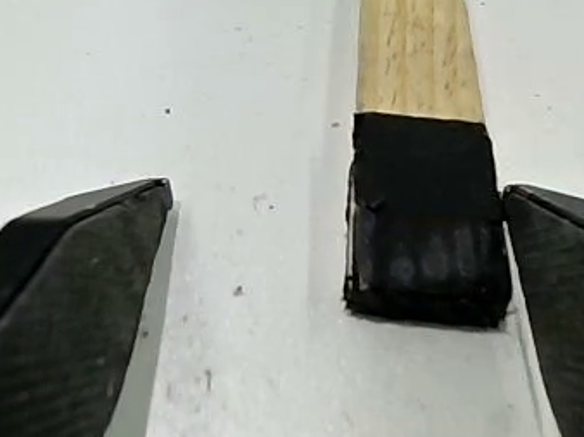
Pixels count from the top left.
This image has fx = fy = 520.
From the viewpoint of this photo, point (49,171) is 102 mm away.
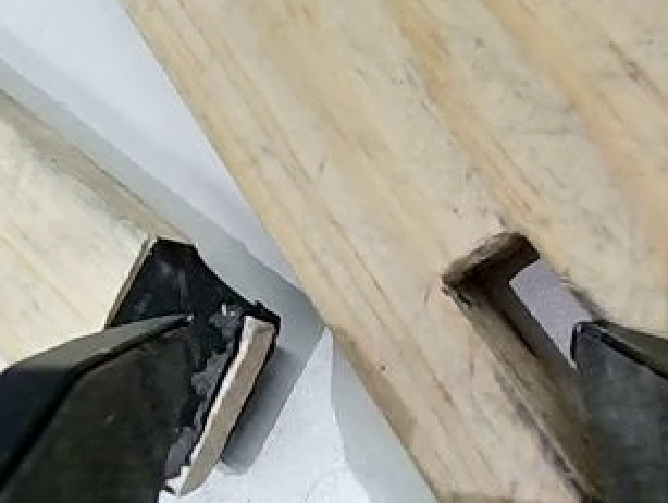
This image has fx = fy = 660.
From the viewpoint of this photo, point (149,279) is 121 mm away.
